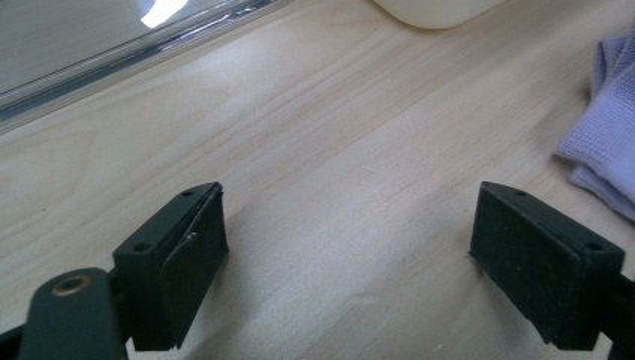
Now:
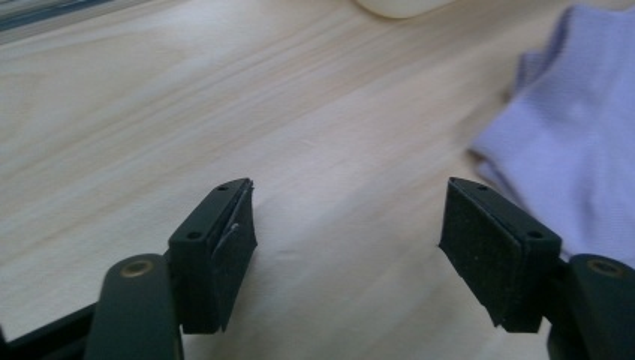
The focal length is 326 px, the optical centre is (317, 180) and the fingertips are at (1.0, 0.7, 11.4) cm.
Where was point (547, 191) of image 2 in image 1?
out of view
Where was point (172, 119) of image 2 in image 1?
[224, 159]
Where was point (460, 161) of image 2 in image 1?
[546, 170]
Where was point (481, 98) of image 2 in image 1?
[554, 97]
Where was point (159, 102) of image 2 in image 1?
[209, 144]
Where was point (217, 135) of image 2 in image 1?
[271, 171]
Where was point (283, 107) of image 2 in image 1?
[337, 133]
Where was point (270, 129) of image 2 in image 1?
[325, 158]
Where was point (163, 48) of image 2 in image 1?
[210, 90]
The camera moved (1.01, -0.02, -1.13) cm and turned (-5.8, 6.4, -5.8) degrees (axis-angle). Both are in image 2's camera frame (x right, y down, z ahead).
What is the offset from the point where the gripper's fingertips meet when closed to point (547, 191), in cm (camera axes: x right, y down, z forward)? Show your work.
Same point in image 1: out of view, so can't triangulate
Estimated depth ≈ 13.7 cm
Right of the camera = (x - centre x) × depth / focal length = (547 - 317) × 13.7 / 326 = 9.7 cm
Down from the camera = (y - centre y) × depth / focal length = (191 - 180) × 13.7 / 326 = 0.5 cm
Offset = (right, down, depth) - fingertips = (9.7, 0.5, 13.7) - (1.0, 0.7, 11.4) = (8.7, -0.2, 2.3) cm
Would the fingertips close on that exact spot? no
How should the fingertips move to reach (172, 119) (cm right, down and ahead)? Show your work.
Same point in image 1: (224, 159)
Lens distortion: small
Without the rotation = (224, 159) rotated by (5.8, -6.4, 5.8) degrees = (186, 112)
Disparity in x = 186 - 172 = 14 px
Pixels from centre = 186 - 317 = -131 px
Depth = (focal length × move right - pixels from centre × move ahead) / disparity = (326 × 1.01 - (-131) × (-1.13)) / 14 = (329.26 - 148.03) / 14 = 181.23 / 14 = 12.9 cm
Right of the camera = (x - centre x) × depth / focal length = (172 - 317) × 12.9 / 326 = -5.7 cm
Down from the camera = (y - centre y) × depth / focal length = (119 - 180) × 12.9 / 326 = -2.4 cm
Offset = (right, down, depth) - fingertips = (-5.7, -2.4, 12.9) - (1.0, 0.7, 11.4) = (-6.7, -3.1, 1.5) cm
Would the fingertips close on that exact spot? no
